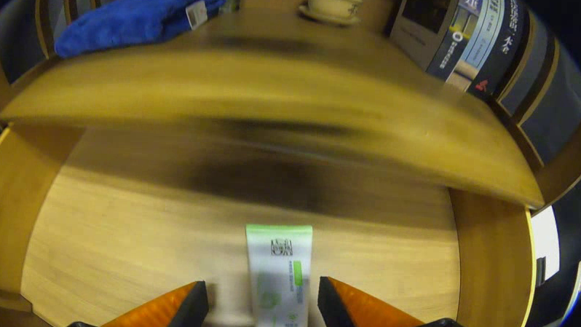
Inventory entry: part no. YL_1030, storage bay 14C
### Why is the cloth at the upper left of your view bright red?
The cloth at the upper left is actually blue, not red.

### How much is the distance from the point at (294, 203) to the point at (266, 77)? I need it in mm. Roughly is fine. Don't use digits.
One hundred twenty-five millimetres

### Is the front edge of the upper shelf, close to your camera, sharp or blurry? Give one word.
Blurry

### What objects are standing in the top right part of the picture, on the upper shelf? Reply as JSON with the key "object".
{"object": "books"}

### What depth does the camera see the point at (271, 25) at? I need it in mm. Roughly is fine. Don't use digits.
Two hundred sixty-nine millimetres

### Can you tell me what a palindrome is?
A palindrome is a word or phrase that reads the same forwards and backwards, such as "level".

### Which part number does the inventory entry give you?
YL_1030

